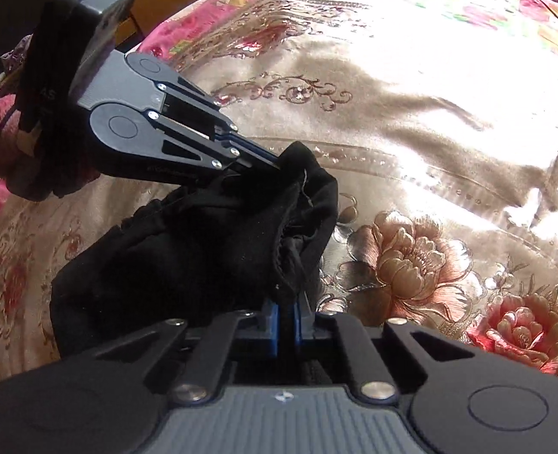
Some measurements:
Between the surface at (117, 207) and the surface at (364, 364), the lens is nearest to the surface at (364, 364).
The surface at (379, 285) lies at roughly 0.243 m from the camera.
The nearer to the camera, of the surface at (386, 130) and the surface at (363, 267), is the surface at (363, 267).
